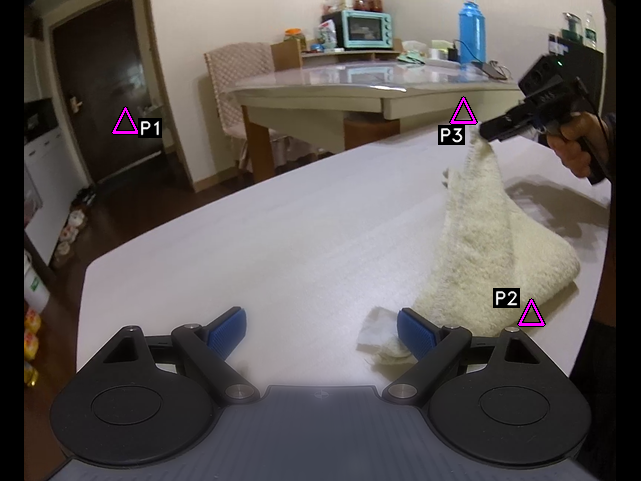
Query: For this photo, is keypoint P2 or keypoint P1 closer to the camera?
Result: keypoint P2
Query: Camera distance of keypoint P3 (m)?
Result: 0.57
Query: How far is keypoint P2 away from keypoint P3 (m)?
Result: 0.60
